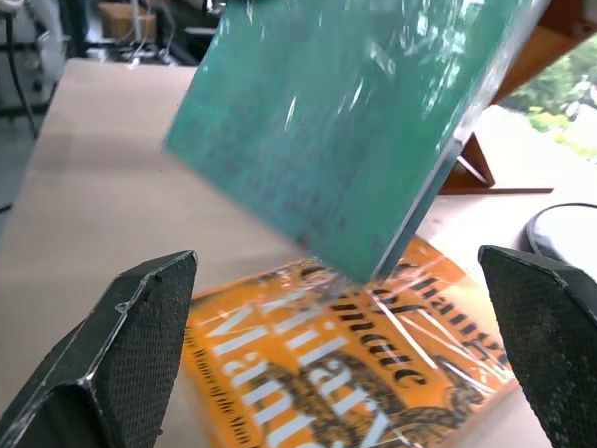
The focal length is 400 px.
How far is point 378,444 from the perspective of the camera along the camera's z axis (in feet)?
0.61

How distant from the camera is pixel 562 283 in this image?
0.07 metres

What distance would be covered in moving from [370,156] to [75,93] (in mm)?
466

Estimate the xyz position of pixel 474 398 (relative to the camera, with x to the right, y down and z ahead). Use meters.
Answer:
(0.095, 0.094, 0.212)

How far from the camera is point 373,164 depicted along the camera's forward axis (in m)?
0.18

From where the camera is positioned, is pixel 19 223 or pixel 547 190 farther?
pixel 547 190

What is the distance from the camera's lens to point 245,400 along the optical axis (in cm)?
19.8

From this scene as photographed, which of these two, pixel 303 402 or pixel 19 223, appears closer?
pixel 303 402

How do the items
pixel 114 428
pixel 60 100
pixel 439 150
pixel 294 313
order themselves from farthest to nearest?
pixel 60 100 > pixel 294 313 > pixel 439 150 > pixel 114 428

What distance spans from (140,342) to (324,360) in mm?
165

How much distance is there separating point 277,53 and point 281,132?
0.04 m

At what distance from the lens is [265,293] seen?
0.26m

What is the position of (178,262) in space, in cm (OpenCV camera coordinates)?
(-2.7, 0.9, 9.0)

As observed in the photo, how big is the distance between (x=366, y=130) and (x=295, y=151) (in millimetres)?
37

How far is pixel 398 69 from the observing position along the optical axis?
0.18 metres

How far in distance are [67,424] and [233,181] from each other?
6.55 inches

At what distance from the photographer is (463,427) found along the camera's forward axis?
201mm

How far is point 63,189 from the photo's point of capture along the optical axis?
0.34 meters

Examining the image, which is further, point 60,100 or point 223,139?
point 60,100

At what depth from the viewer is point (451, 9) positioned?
0.18 meters

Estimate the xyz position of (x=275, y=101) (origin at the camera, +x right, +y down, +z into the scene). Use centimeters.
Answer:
(-1.2, -6.4, 20.4)

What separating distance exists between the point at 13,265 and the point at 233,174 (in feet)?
0.59

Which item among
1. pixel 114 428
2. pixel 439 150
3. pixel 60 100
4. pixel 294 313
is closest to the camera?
pixel 114 428
